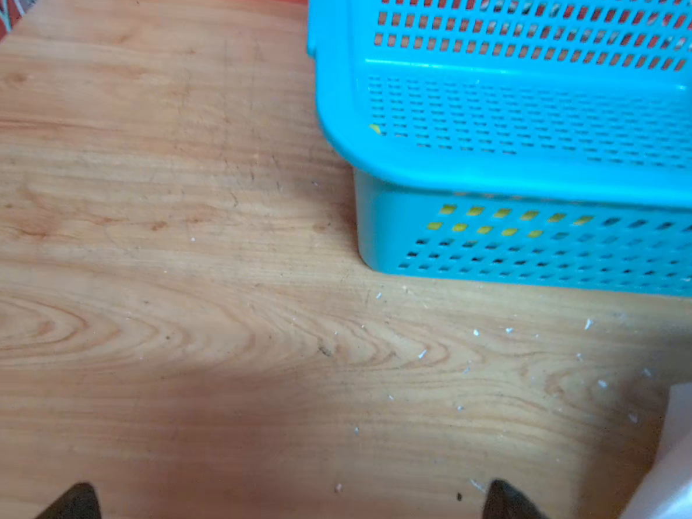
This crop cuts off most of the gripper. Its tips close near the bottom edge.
Relative to the jaws, the side-to-side position of the teal basket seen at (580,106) is 23 cm right.
The teal basket lies at roughly 31 cm from the camera.
Viewed through the wrist-mounted camera, the teal basket is displaced vertically from the gripper's boresight by 6 cm up.
